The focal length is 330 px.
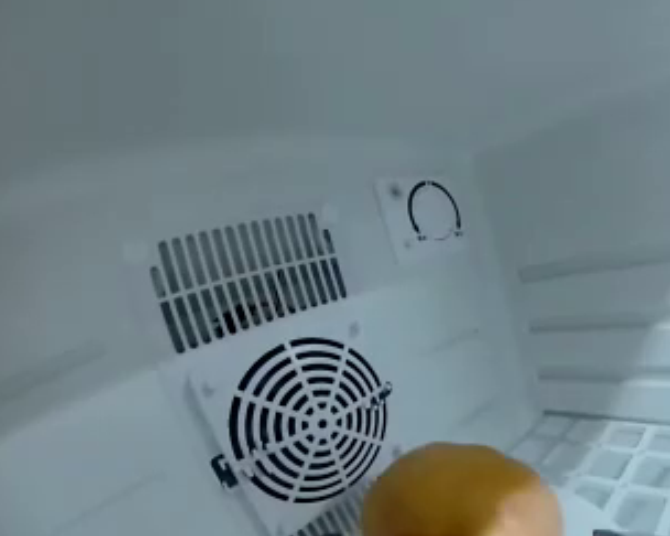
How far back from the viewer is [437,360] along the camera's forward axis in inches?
8.01

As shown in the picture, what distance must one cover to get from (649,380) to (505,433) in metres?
0.118

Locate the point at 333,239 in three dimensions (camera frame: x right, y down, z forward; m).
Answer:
(-0.001, -0.016, 0.196)

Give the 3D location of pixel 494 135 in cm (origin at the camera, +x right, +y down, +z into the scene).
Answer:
(10.3, -9.9, 21.9)

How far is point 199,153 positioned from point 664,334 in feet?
0.913

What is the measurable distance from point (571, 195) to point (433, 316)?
12.5cm

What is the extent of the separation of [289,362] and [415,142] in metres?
0.157

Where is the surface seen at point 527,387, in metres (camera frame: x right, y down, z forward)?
(0.154, 0.094, 0.227)

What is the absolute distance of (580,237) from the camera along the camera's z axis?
0.184m

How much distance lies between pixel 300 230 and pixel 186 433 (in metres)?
0.112

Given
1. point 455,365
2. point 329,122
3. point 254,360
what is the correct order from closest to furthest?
1. point 254,360
2. point 329,122
3. point 455,365

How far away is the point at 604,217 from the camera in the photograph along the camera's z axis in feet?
0.549

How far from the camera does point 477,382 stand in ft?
0.695

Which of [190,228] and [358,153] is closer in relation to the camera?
[190,228]

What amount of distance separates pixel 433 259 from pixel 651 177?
148 millimetres

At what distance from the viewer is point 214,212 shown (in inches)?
6.77

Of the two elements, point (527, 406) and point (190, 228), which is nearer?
point (190, 228)

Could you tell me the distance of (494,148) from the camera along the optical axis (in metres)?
0.233

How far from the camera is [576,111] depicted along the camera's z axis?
0.563 ft

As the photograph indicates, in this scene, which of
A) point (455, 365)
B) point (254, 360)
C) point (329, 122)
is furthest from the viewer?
point (455, 365)

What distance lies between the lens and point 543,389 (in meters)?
0.219

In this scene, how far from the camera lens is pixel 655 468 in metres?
0.101
